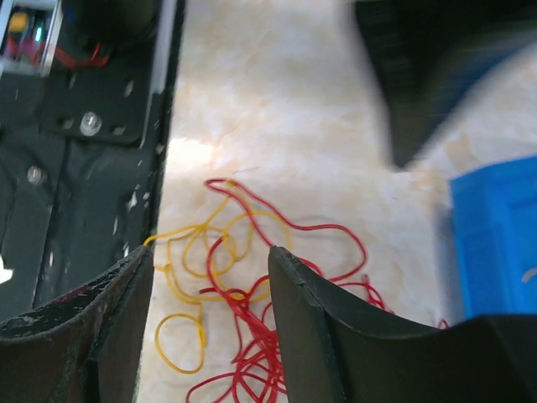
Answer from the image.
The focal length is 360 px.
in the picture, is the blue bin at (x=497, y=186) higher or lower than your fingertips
higher
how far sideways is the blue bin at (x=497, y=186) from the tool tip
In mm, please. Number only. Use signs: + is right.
183
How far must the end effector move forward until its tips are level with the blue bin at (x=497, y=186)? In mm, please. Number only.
78
